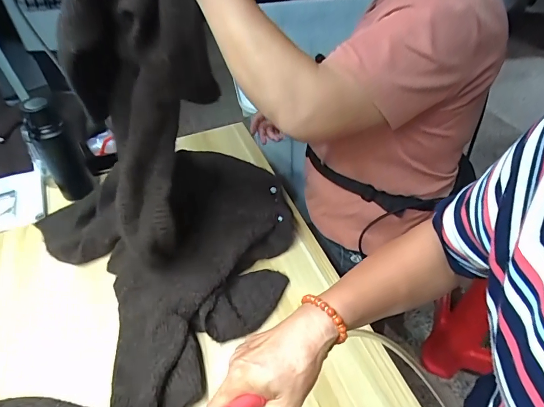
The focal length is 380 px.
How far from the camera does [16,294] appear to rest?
30.05 inches

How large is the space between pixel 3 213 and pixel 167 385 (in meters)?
0.575

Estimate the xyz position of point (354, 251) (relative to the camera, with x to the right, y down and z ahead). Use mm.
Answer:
(162, 94, 743)

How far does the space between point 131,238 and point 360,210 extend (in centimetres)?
39.6

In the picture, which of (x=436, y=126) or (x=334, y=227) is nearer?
(x=436, y=126)

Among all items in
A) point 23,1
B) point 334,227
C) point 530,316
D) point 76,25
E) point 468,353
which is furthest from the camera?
point 23,1

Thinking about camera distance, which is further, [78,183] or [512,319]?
[78,183]

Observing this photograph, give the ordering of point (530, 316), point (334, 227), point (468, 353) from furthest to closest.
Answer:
point (468, 353) → point (334, 227) → point (530, 316)

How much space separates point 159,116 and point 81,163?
0.448 m

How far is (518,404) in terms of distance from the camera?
0.867 ft

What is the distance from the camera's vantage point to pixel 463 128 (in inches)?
22.81

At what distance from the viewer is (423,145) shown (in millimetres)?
559

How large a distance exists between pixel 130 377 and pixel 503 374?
50.6 centimetres

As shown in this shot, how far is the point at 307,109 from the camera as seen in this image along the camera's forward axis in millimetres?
420

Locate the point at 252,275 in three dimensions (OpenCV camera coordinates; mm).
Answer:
(-37, 136, 716)

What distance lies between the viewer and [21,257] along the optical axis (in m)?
0.786

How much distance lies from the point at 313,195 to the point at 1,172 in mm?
818

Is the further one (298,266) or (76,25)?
(298,266)

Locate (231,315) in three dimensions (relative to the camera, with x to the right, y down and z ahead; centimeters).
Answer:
(-6.9, 19.0, 64.1)

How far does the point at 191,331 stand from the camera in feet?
2.102

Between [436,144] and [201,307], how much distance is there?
45.1cm

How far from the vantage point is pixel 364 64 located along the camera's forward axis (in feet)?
1.406

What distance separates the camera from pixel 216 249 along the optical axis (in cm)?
69.8
